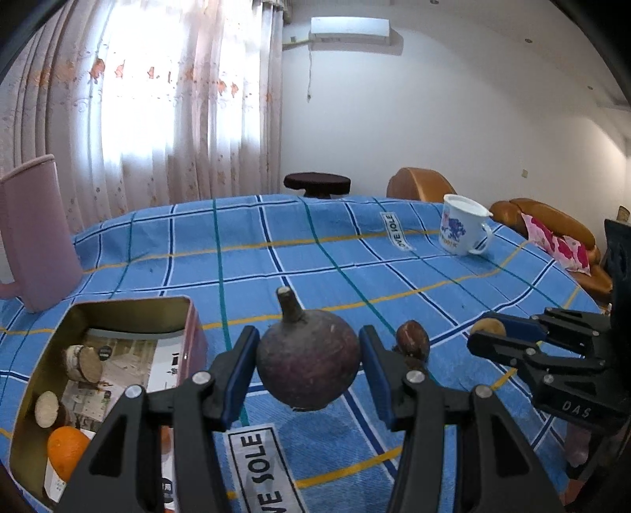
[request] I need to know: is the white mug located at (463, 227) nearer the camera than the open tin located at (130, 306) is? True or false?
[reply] false
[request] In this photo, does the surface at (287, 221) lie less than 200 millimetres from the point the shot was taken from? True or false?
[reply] false
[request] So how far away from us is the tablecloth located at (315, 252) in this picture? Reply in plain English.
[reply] Depth: 362 millimetres.
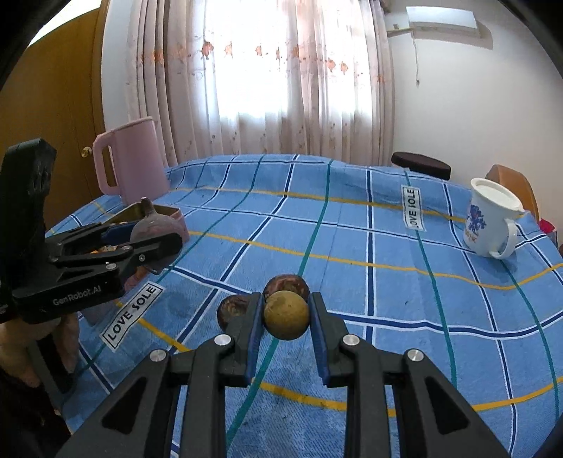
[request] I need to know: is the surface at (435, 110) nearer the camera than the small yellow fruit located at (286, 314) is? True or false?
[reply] false
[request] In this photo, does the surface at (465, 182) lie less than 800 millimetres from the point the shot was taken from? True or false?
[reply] false
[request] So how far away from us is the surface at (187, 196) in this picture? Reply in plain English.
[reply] Depth: 454 millimetres.
